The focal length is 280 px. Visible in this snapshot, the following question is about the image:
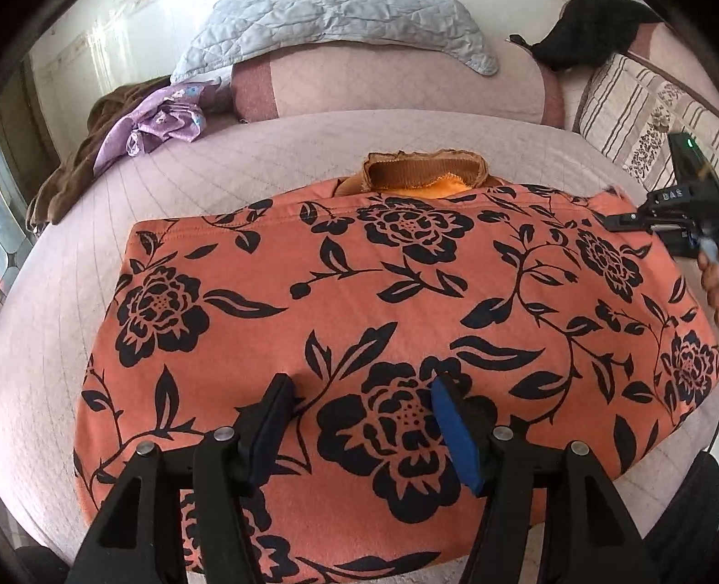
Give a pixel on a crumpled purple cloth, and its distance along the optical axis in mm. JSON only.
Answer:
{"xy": [155, 123], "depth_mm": 346}

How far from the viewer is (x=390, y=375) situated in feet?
0.37

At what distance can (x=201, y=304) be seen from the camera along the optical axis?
5.50 inches

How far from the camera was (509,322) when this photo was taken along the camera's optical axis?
126 mm

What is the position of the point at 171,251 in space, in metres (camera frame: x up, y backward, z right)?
(0.031, -0.170, -0.137)

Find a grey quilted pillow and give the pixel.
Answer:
(333, 25)

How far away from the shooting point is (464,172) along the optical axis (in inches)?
9.35

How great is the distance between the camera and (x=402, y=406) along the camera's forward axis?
10.4 cm

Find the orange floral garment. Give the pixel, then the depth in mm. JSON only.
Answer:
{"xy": [384, 313], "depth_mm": 136}

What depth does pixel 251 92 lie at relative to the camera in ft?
1.44

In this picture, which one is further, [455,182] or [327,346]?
[455,182]

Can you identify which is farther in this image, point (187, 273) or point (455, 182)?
point (455, 182)

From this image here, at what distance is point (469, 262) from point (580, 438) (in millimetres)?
116

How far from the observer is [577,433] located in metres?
0.09

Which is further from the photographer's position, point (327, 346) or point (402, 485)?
point (327, 346)

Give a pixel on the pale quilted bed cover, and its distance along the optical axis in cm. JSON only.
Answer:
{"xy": [279, 144], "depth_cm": 34.4}

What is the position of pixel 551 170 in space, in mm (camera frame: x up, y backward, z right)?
(181, -311, 276)

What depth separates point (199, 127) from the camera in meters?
0.38

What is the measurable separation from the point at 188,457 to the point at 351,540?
6.3cm

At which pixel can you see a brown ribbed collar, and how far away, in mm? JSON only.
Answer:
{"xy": [424, 172], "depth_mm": 238}

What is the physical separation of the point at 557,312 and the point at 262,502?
0.557 feet

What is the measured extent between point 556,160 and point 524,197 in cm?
24.9
